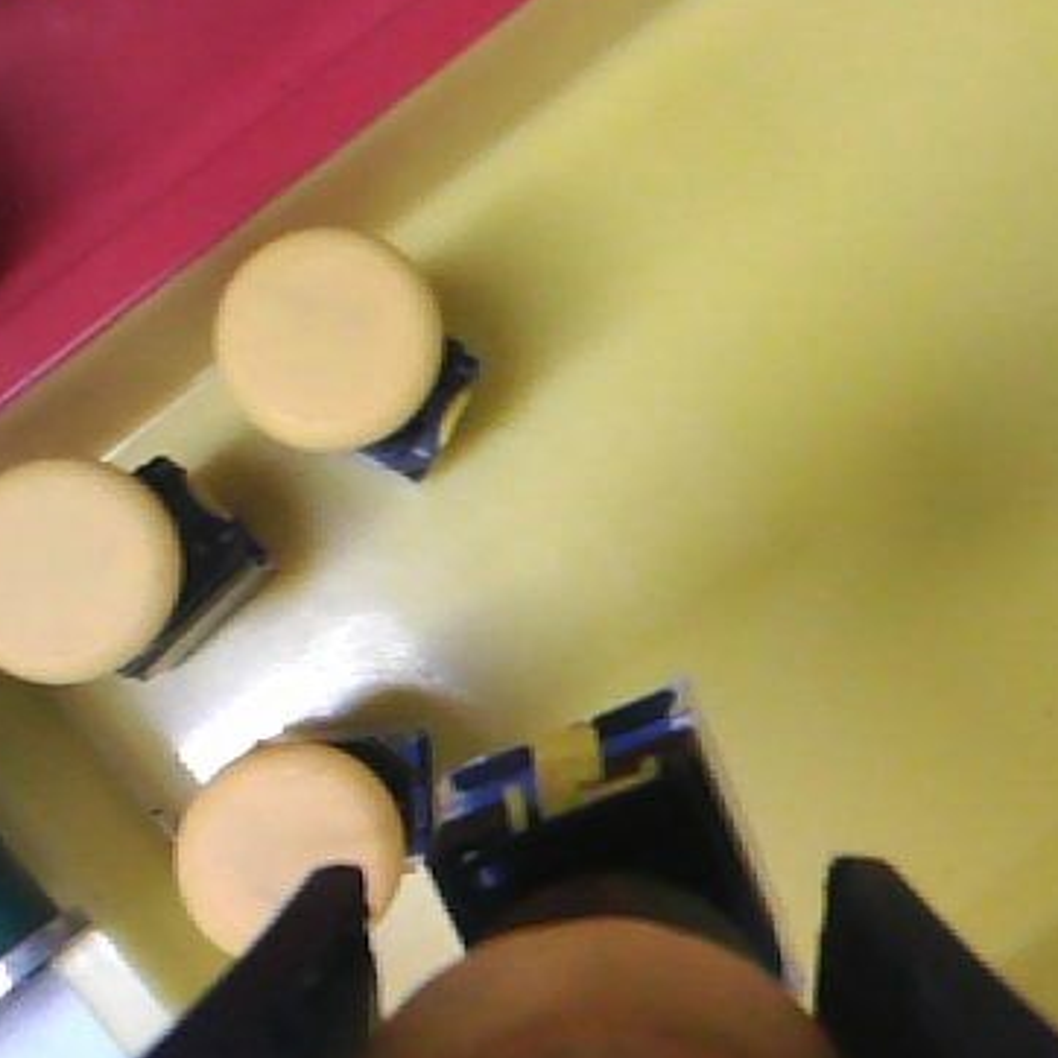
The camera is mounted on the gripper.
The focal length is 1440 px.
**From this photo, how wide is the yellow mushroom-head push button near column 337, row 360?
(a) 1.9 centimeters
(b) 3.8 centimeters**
(b)

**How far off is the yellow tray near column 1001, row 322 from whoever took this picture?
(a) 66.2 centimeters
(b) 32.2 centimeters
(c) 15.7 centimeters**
(b)

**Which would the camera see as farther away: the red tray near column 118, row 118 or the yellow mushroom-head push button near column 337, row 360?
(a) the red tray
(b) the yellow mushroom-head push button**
(a)

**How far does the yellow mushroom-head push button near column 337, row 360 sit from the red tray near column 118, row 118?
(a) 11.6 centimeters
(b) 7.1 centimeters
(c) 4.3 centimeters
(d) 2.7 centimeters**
(a)

